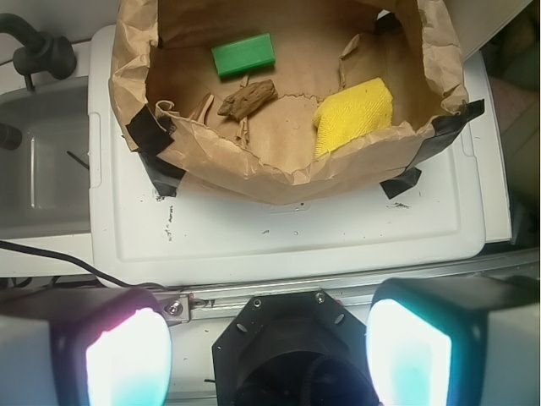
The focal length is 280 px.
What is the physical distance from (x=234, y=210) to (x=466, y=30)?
11.63 inches

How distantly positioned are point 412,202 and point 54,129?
1.393 feet

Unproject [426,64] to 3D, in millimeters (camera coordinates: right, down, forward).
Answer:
(122, -103, 191)

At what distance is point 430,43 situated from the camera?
0.617 feet

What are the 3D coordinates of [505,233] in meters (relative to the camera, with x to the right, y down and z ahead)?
(0.268, 0.029, 0.278)

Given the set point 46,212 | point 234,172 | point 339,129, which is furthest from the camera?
point 46,212

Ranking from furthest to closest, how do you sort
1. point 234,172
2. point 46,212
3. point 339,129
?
point 46,212 > point 339,129 > point 234,172

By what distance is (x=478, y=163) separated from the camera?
283 mm

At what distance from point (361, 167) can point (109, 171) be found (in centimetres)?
25.4

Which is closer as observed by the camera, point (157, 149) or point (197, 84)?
point (157, 149)

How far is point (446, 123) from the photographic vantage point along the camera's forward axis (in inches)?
6.40

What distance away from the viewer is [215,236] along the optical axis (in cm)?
28.6

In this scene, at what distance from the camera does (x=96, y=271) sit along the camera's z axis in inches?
11.26

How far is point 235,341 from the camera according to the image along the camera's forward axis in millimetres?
248

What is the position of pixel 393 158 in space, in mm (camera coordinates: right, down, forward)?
(89, -32, 179)

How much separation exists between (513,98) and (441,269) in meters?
0.217

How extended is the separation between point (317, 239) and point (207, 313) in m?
0.134

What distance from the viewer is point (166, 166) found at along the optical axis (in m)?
0.192

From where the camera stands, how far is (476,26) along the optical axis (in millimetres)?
241

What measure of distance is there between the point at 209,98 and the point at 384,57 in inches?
7.51

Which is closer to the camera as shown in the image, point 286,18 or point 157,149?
point 157,149

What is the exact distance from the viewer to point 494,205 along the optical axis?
0.279 meters
